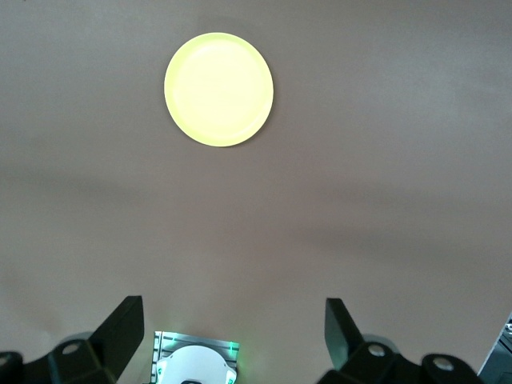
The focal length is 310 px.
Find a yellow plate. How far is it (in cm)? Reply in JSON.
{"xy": [218, 84], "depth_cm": 53.5}
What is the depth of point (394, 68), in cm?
52.9
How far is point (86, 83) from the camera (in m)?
0.540
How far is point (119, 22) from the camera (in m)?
0.510
